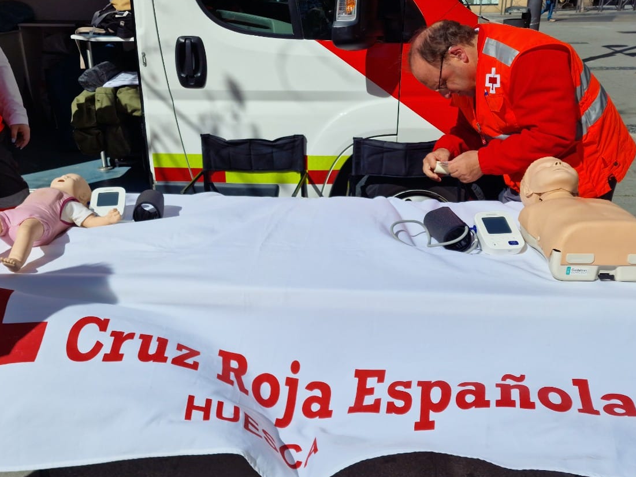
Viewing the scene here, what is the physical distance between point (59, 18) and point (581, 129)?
5512 millimetres

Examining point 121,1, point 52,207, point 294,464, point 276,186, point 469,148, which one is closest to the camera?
point 294,464

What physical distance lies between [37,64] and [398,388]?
5967 mm

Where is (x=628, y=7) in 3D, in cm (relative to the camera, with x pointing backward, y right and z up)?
(-3398, 1547, 1154)

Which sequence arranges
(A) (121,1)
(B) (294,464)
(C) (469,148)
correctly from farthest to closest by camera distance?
(A) (121,1), (C) (469,148), (B) (294,464)

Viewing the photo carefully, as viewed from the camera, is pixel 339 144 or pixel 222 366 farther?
pixel 339 144

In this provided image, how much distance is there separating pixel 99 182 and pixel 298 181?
2285 millimetres

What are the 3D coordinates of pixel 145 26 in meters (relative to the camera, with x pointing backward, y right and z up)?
(-3.52, -0.91, 1.13)

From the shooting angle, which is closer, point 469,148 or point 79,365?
point 79,365

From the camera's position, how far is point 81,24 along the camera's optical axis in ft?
20.6

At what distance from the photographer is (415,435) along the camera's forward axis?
1859 millimetres

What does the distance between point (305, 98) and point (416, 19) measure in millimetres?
693

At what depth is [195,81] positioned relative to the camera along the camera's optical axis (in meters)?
3.56

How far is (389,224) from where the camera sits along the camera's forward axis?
2.60 metres

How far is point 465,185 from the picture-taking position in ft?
11.4

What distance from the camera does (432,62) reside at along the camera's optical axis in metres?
2.75

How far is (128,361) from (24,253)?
60 cm

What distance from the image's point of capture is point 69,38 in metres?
6.27

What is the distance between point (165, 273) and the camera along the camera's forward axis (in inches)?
86.6

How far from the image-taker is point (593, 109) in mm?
2714

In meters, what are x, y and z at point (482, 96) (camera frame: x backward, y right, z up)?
(-2.80, 0.68, 0.59)

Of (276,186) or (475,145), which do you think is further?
(276,186)

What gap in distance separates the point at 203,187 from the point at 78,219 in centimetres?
129
